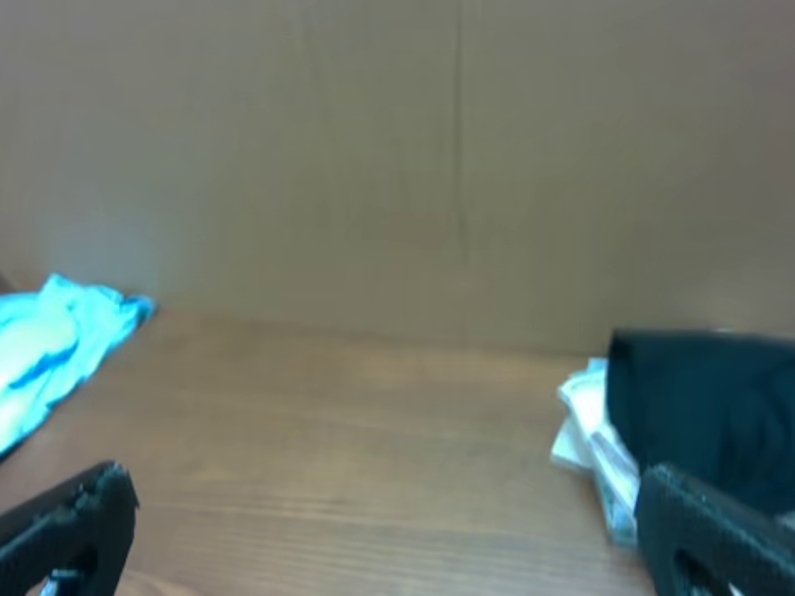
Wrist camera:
Should the end effector go left or right so it's aligned with the black garment at x=729, y=403? Answer: right
By how much should the gripper move forward to bring its tips level with the black garment at x=729, y=403 (centimeters)? Number only. Answer: 26.2
